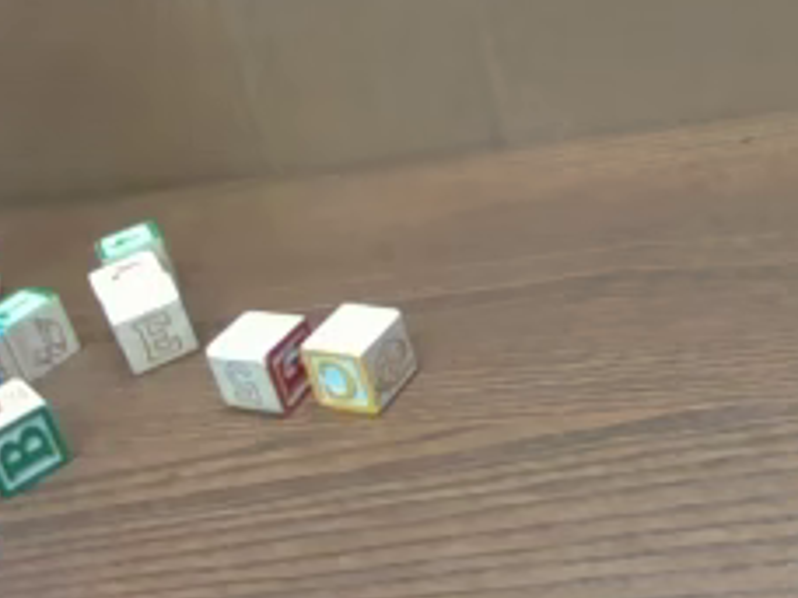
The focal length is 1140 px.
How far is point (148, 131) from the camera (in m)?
0.705
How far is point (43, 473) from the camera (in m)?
0.449
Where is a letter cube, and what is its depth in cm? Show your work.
Pixel: (358, 351)
Edges: (319, 399), (401, 317)
Apparent size = √((401 - 319)² + (399 - 317)²) = 116 px
Physical size ≈ 4.6 cm
Depth = focal length · physical size / apparent size = 1140 · 4.6 / 116 = 45.2 cm
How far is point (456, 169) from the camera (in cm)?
63.9
